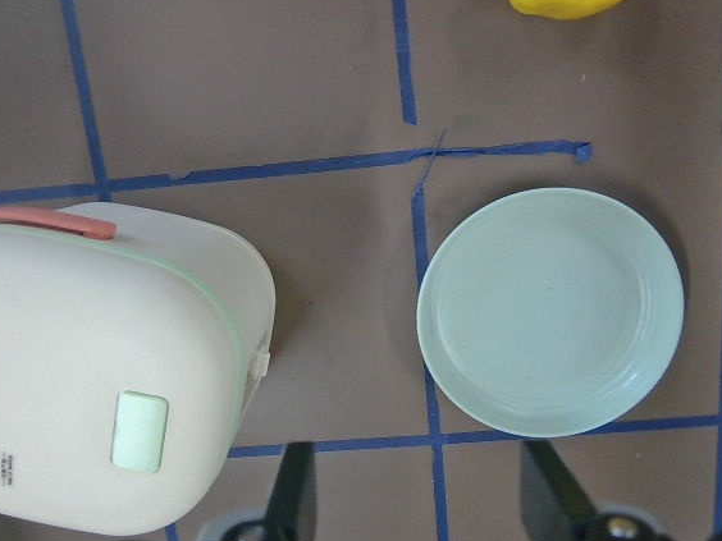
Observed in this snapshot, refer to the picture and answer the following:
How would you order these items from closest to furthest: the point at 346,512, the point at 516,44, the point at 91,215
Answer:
the point at 91,215 → the point at 516,44 → the point at 346,512

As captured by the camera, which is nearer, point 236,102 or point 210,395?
point 210,395

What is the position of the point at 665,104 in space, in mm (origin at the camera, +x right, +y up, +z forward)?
(225, 123, 428)

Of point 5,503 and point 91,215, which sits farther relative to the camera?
point 91,215

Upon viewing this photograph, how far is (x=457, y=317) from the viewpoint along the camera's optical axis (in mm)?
468

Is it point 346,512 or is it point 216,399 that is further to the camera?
point 346,512

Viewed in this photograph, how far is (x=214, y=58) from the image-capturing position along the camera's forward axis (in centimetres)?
44.0

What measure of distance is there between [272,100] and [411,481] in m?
0.341

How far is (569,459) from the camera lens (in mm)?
506

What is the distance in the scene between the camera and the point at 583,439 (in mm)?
501

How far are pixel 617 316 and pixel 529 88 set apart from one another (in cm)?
19.1

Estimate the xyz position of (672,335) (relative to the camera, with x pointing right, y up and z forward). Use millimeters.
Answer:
(240, -50, 450)

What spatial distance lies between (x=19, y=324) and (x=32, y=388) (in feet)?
0.113

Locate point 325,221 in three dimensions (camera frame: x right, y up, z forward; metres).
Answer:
(-0.028, 0.038, 0.467)

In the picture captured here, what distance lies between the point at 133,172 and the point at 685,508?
1.781 feet

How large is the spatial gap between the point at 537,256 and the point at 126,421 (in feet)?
1.011

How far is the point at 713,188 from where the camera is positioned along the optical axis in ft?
1.447

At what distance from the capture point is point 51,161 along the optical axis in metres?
0.466

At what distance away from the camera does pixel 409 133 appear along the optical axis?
0.446m

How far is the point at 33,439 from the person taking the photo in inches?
12.53

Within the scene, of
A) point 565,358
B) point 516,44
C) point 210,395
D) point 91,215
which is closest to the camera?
point 210,395

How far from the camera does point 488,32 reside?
42.3 cm

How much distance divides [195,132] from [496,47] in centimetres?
23.5
